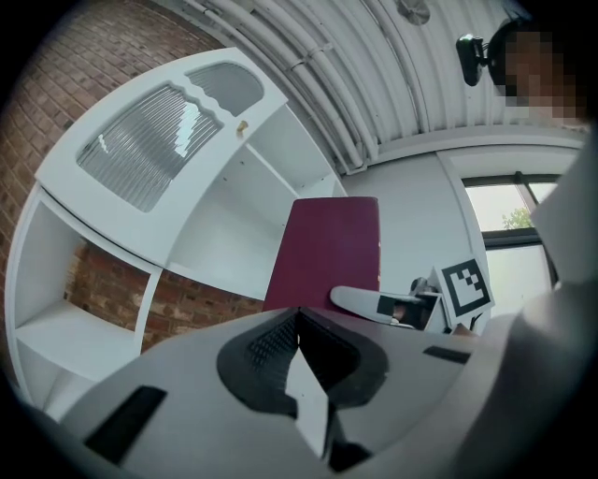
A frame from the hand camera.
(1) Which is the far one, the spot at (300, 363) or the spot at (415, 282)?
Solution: spot at (300, 363)
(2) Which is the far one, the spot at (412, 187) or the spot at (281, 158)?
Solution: spot at (412, 187)
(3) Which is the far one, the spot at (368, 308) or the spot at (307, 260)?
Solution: spot at (307, 260)
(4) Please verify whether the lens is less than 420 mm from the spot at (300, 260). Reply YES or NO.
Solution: YES.
